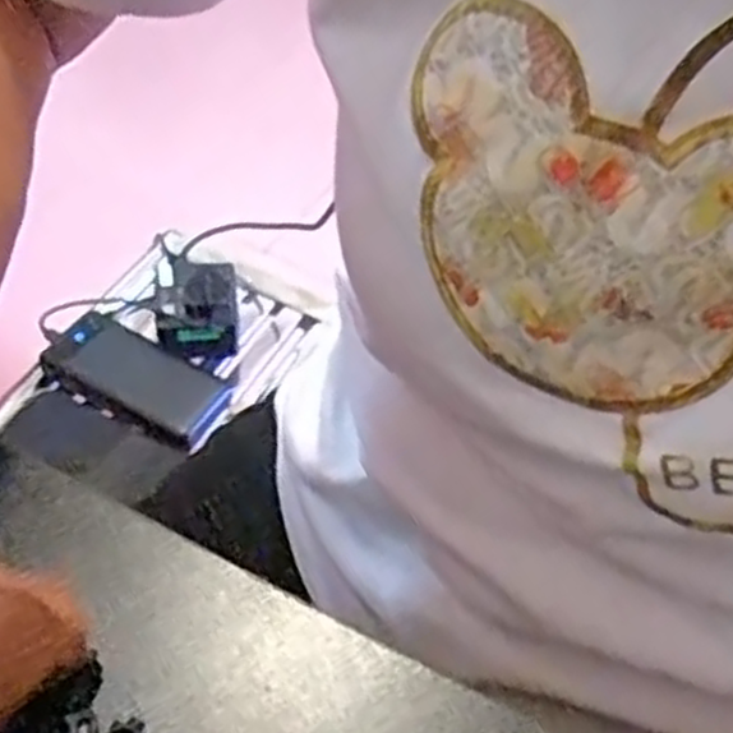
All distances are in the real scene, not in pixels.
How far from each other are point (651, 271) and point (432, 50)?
67 mm

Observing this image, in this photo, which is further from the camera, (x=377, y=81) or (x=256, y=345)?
(x=256, y=345)

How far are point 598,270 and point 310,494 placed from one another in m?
0.218

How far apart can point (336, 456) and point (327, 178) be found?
719 millimetres

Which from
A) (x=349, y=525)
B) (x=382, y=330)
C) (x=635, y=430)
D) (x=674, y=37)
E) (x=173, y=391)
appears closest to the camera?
(x=674, y=37)

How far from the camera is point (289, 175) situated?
1046 mm

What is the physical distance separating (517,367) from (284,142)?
2.770ft

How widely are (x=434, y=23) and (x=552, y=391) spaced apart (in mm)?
87

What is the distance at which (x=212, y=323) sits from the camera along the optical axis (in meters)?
0.840

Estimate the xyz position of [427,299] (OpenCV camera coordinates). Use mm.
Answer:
(15, -17, 249)

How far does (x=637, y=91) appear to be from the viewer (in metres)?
0.192

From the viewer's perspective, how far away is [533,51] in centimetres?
20.0

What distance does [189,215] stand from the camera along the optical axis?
40.00 inches

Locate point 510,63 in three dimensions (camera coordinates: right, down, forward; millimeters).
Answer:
(29, -62, 203)

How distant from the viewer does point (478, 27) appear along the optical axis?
206 mm

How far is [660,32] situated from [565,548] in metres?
0.150

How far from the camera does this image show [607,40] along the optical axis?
19.2 cm

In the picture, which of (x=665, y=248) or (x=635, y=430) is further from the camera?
(x=635, y=430)

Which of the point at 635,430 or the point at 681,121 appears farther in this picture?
the point at 635,430

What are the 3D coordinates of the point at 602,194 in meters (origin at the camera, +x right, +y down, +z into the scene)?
(0.048, -0.035, 0.202)

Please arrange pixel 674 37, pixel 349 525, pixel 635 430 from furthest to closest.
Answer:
pixel 349 525 → pixel 635 430 → pixel 674 37

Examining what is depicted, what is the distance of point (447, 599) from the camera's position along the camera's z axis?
34.0 centimetres

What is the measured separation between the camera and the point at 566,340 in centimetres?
22.2
